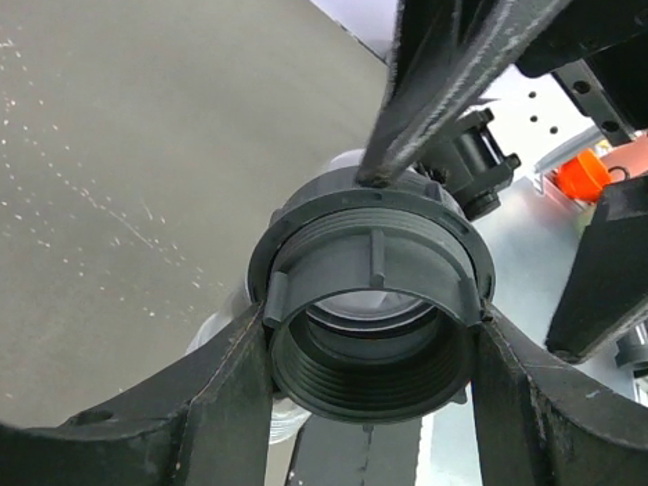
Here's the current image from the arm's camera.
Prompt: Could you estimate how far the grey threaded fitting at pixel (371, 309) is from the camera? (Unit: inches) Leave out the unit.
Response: 6.1

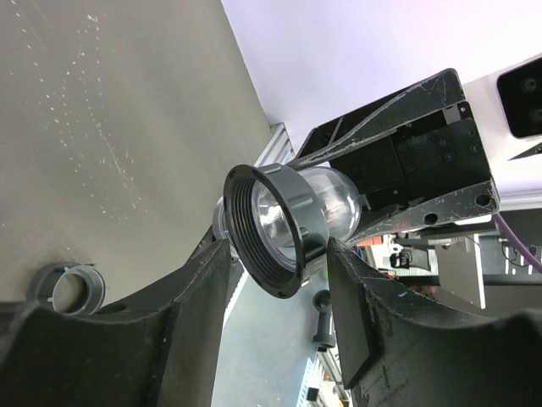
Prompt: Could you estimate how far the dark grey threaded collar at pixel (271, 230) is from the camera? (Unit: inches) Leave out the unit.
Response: 7.0

